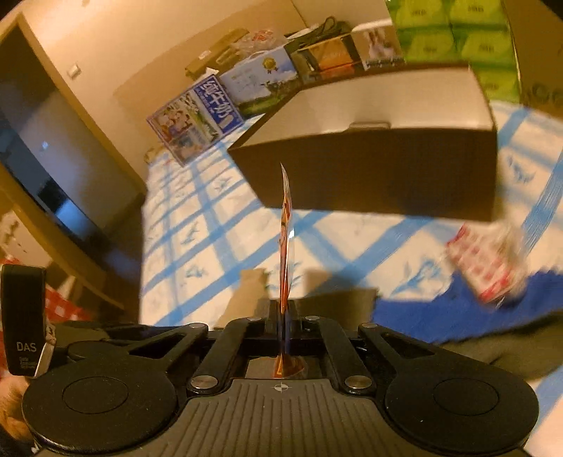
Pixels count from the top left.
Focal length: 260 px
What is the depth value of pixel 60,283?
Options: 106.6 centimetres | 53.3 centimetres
106.6 centimetres

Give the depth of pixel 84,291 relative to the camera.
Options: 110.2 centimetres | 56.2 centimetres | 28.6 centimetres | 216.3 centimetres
110.2 centimetres

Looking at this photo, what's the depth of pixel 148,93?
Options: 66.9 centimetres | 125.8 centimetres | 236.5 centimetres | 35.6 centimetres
125.8 centimetres

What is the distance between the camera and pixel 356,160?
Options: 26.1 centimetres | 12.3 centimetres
26.1 centimetres

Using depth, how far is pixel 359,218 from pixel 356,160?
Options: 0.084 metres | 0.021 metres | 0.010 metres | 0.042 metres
0.084 metres

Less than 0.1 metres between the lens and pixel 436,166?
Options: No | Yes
No

